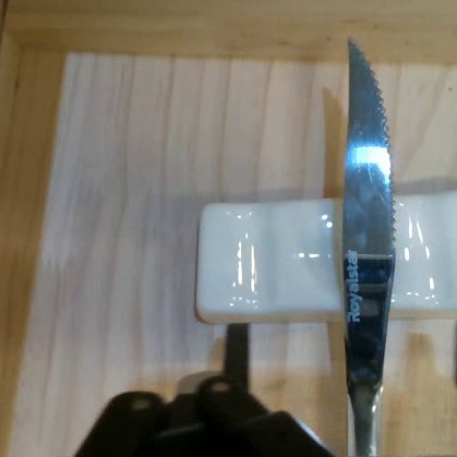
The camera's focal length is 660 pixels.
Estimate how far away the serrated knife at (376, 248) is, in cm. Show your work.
Real size: about 1.7 cm
Edge pixels: (344, 248), (394, 248)
Size in the image = 394 - 344 = 50 px
Depth = focal length * real size / size in the image = 660 * 1.7 / 50 = 22.4 cm
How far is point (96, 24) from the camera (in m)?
0.26
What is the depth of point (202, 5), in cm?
23.9
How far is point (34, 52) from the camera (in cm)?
29.0
